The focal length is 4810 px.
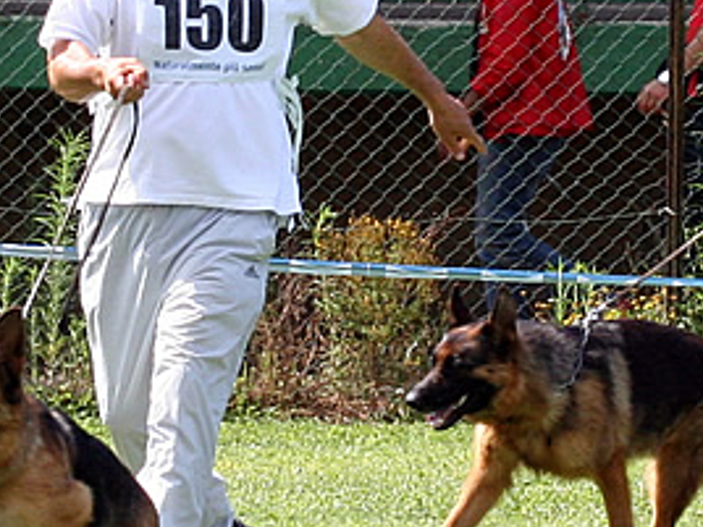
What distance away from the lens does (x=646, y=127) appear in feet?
85.9

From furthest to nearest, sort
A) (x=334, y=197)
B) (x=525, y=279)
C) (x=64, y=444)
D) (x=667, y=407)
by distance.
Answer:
(x=334, y=197), (x=525, y=279), (x=667, y=407), (x=64, y=444)

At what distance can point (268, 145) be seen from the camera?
11.7 meters

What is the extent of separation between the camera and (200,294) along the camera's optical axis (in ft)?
37.5

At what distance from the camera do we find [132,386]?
39.0ft

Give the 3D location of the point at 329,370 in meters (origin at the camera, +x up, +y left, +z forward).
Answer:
(-0.49, 0.10, 21.73)

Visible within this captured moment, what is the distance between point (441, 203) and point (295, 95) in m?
14.7

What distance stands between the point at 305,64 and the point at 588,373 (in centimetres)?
1052

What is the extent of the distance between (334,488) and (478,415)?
3536 mm

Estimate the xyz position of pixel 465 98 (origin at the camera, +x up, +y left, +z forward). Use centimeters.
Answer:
(80, -55, 2321)

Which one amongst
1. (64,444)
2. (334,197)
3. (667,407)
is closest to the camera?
(64,444)

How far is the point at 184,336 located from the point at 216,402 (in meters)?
0.20

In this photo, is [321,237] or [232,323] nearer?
[232,323]

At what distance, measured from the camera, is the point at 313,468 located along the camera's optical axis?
18.6m

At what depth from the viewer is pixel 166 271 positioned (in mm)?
11611

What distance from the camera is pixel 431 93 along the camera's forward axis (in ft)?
41.9

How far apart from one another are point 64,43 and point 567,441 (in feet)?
10.4

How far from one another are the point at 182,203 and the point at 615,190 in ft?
48.5

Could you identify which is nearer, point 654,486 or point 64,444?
point 64,444

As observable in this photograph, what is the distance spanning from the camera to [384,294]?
71.2 feet

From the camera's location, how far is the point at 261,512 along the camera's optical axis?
16387 millimetres

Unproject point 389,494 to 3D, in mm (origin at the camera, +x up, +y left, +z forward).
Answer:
(-829, -137, 17278)

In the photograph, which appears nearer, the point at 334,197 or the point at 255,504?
the point at 255,504
